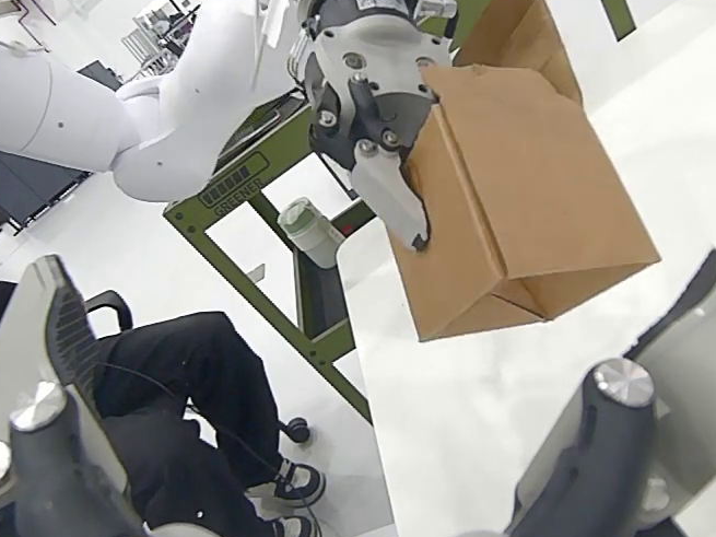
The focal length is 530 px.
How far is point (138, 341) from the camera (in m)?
1.04
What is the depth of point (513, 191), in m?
0.20
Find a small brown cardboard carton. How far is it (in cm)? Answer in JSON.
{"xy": [530, 216], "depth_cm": 19.9}
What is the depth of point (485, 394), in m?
0.43
